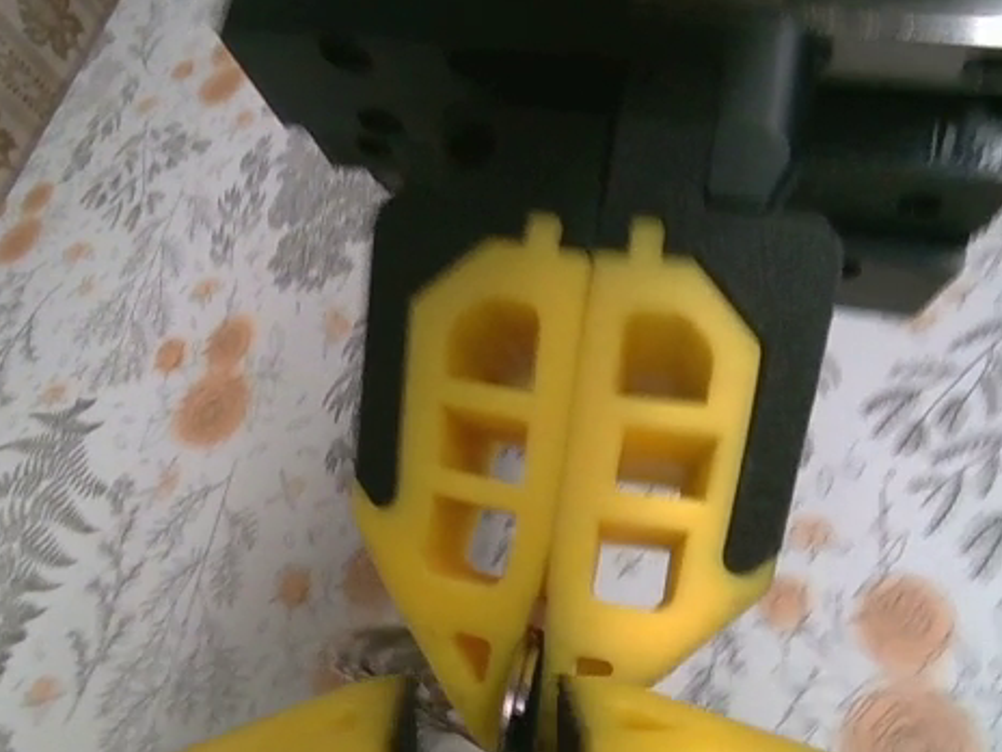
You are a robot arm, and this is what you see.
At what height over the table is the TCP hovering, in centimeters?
The tips are 21.0 centimetres up.

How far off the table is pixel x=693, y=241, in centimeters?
It's 23.1 centimetres up.

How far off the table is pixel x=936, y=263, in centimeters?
Its height is 19.0 centimetres.

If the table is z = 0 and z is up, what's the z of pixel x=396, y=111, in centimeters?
Its height is 23.5 centimetres.

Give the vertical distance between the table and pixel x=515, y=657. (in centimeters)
Its height is 20.5 centimetres.

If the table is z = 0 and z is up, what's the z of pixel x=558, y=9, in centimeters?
It's 24.6 centimetres up.

